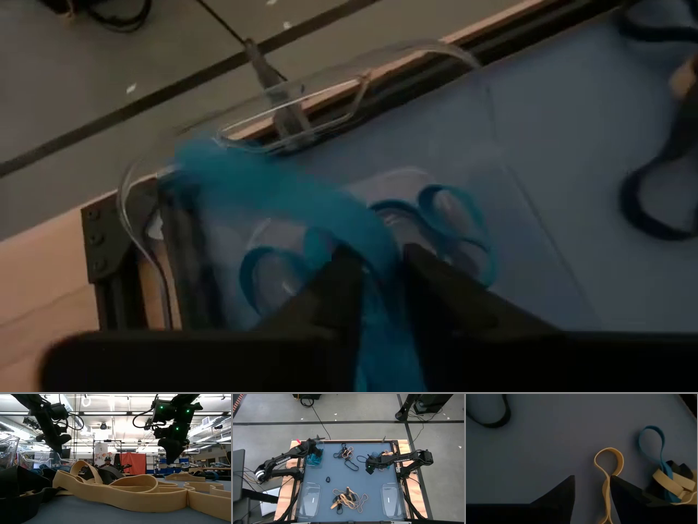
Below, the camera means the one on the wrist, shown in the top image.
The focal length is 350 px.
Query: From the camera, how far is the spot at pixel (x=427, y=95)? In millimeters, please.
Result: From where the picture was taken, the spot at pixel (x=427, y=95) is about 268 millimeters away.
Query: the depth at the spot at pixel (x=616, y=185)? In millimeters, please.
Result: The z-distance from the camera to the spot at pixel (x=616, y=185) is 223 millimeters.
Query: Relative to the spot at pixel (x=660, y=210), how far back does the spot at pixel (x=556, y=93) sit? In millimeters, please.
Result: From the viewpoint, the spot at pixel (x=556, y=93) is farther than the spot at pixel (x=660, y=210) by approximately 38 millimeters.
